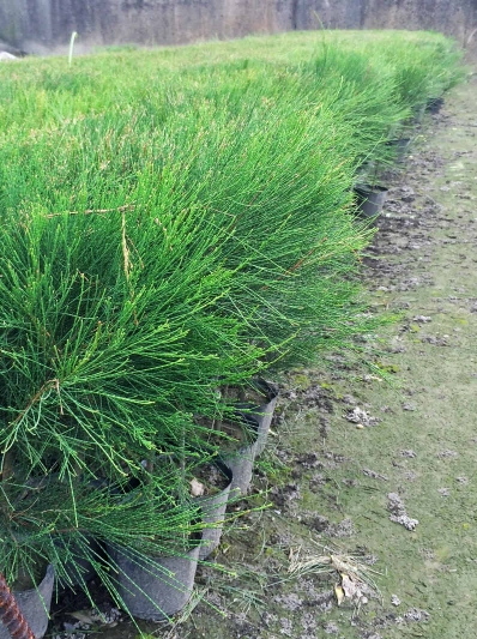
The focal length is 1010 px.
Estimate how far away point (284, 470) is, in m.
1.80
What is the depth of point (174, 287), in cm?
129.0
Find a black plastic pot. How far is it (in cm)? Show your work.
Pixel: (215, 514)
Endpoints: (203, 559), (225, 465)
Size in the image = sqrt((225 - 203)^2 + (559 - 465)^2) = 97 px
Physical size: about 14.5 cm
Distance from the camera = focal length * physical size / size in the image = 1010 * 14.5 / 97 = 151.0 cm
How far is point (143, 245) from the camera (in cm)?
128.4
